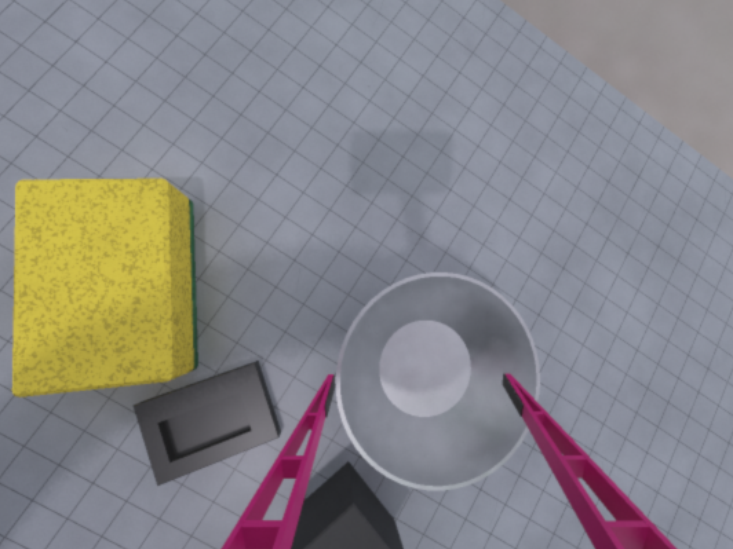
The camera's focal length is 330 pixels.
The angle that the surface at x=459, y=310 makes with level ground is 48 degrees.
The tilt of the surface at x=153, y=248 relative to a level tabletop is 0 degrees.
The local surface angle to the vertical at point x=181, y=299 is 0 degrees.
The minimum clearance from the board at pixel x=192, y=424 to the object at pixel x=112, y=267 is 7 mm.
